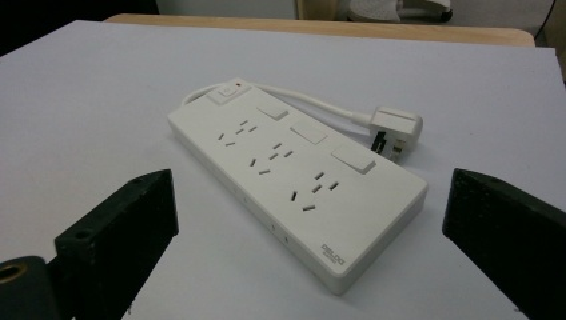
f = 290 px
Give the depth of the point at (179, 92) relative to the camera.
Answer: 346 mm.
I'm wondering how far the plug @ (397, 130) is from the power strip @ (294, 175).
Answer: 82 mm.
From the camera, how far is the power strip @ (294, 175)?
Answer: 198 mm.
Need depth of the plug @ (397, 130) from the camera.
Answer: 208 mm.
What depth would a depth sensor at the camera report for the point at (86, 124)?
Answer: 324 mm.
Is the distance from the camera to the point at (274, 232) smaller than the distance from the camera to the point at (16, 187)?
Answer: Yes.
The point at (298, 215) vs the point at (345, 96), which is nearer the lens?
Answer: The point at (298, 215).
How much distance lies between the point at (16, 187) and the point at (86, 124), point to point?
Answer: 91 mm.
